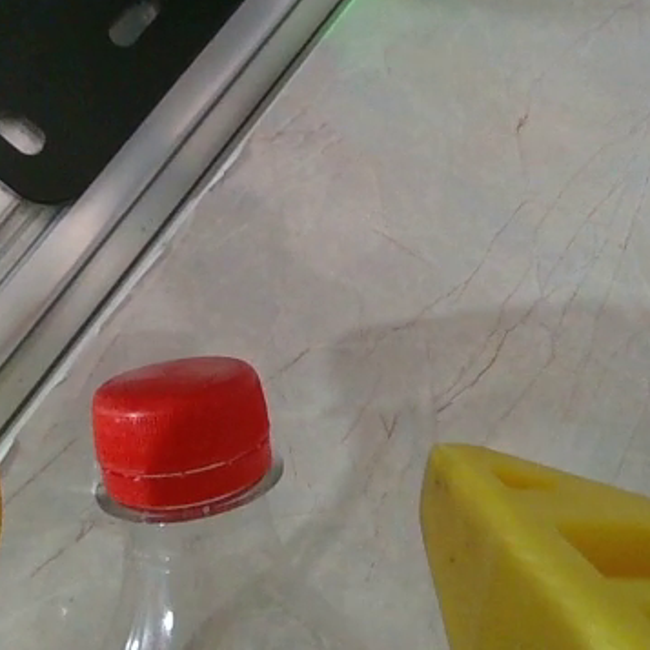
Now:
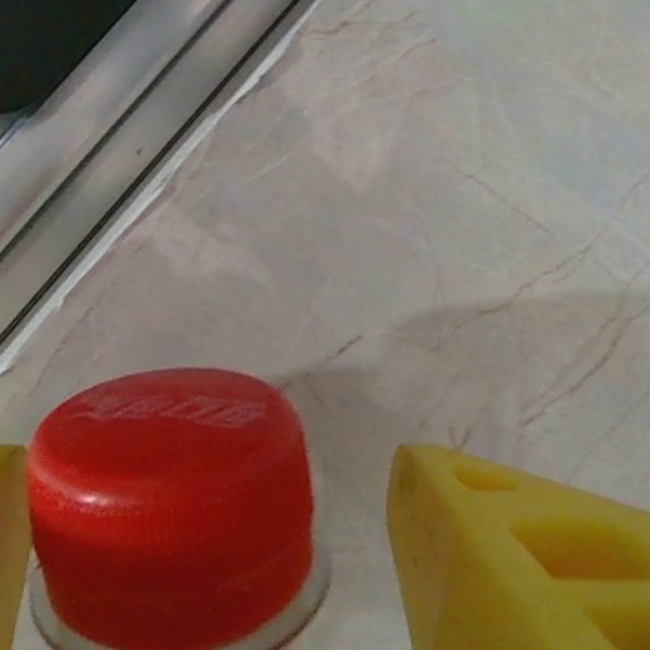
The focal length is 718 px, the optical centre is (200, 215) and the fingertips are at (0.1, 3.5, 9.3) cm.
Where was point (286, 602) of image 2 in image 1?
[255, 483]
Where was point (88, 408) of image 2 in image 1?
[123, 376]
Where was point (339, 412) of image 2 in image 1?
[297, 405]
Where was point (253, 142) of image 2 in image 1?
[223, 216]
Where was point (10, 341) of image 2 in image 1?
[64, 360]
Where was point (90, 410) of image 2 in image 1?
[125, 376]
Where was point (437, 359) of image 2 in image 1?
[367, 364]
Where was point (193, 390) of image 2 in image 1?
[188, 362]
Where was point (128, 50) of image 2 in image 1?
[135, 159]
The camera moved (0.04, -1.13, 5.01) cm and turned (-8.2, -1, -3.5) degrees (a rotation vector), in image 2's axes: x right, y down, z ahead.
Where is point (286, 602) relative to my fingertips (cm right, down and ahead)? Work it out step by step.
Match in image 1: (255, 483)
Lens distortion: small
Corrected for the turn = (255, 483) rotated by (8.2, 1, 3.5) degrees = (252, 375)
Shift in y = 375 - 602 = -227 px
Pixels from centre = 375 - 215 = 160 px
Depth = (focal length * move down - pixels from centre * move ahead) / shift = (718 * (-1.13) - 160 * 5.01) / (-227) = (-811.34 - 801.6) / (-227) = -1612.94 / (-227) = 7.1 cm
Right of the camera = (x - centre x) * depth / focal length = (286 - 200) * 7.1 / 718 = 0.9 cm
Down from the camera = (y - centre y) * depth / focal length = (602 - 215) * 7.1 / 718 = 3.8 cm
From the fingertips = (right, down, depth) - fingertips = (0.9, 3.8, 7.1) - (0.1, 3.5, 9.3) = (0.8, 0.3, -2.2) cm
Between the fingers? yes
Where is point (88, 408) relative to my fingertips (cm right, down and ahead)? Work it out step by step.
Match in image 1: (123, 376)
Lens distortion: small
Corrected for the turn = (123, 376) rotated by (8.2, 1, 3.5) degrees = (131, 266)
Shift in y = 266 - 408 = -142 px
Pixels from centre = 266 - 215 = 51 px
Depth = (focal length * move down - pixels from centre * move ahead) / shift = (718 * (-1.13) - 51 * 5.01) / (-142) = (-811.34 - 255.51) / (-142) = -1066.85 / (-142) = 7.5 cm
Right of the camera = (x - centre x) * depth / focal length = (88 - 200) * 7.5 / 718 = -1.2 cm
Down from the camera = (y - centre y) * depth / focal length = (408 - 215) * 7.5 / 718 = 2.0 cm
From the fingertips = (right, down, depth) - fingertips = (-1.2, 2.0, 7.5) - (0.1, 3.5, 9.3) = (-1.3, -1.5, -1.8) cm
Between the fingers? no
